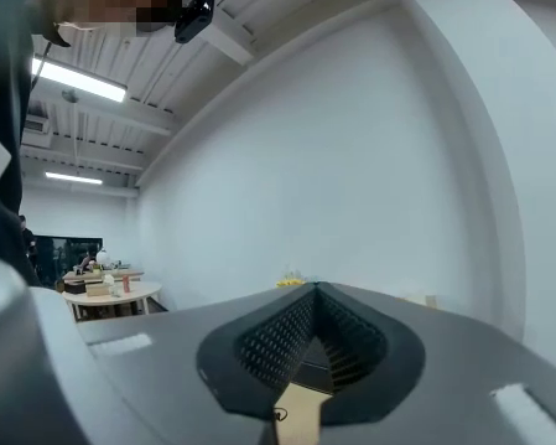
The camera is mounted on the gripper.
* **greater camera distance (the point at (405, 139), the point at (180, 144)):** the point at (180, 144)
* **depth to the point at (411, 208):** 74 centimeters
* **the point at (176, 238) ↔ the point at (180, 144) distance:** 99 centimeters
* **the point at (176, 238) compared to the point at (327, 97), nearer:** the point at (327, 97)
